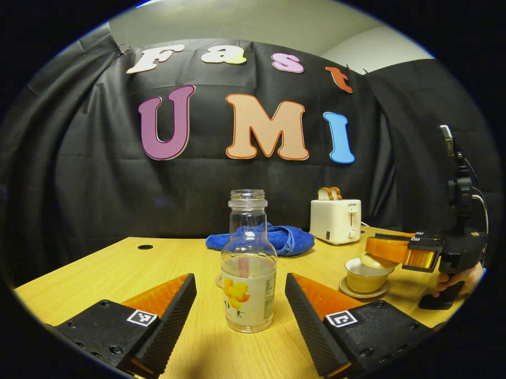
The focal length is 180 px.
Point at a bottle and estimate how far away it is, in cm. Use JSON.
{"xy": [248, 252], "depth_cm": 15.6}
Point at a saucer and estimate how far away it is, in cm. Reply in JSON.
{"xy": [346, 289], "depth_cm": 21.1}
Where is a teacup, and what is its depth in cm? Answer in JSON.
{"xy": [367, 274], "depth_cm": 18.1}
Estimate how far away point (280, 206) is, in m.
0.675
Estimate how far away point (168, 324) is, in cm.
7.1
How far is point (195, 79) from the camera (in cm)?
57.4
